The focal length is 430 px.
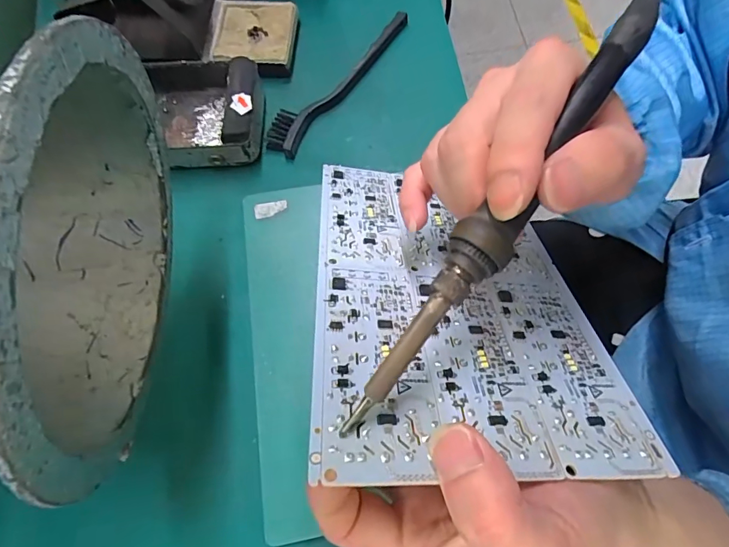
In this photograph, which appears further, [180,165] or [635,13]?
[180,165]

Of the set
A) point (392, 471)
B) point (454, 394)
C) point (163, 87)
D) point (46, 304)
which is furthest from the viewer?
point (163, 87)

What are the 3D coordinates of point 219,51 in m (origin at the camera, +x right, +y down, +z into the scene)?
(-0.113, -0.177, 0.351)

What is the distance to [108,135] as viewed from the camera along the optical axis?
22.2 cm

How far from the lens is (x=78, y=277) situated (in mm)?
241

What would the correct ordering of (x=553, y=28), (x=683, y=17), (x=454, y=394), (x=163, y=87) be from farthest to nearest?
(x=553, y=28) → (x=163, y=87) → (x=683, y=17) → (x=454, y=394)

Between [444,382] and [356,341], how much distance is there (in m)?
0.039

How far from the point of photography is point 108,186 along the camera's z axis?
237 mm

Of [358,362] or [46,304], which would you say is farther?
[46,304]

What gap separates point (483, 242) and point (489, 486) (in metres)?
0.076

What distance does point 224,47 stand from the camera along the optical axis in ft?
1.160

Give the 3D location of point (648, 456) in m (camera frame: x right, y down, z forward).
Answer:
(0.108, 0.069, 0.155)

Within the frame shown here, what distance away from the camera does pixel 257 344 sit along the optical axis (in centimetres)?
28.0

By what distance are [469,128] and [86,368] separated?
8.33 inches

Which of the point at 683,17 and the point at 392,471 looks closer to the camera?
the point at 392,471

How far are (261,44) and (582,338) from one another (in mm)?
334

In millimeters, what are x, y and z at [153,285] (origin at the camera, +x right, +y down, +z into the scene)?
(-120, 7, 262)

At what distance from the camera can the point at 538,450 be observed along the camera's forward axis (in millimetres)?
153

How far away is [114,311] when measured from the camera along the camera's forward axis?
24.7 centimetres

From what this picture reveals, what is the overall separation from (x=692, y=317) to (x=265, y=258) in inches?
12.08

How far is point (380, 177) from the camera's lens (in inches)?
11.40

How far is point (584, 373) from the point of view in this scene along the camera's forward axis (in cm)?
18.3

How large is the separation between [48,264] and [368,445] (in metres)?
0.192
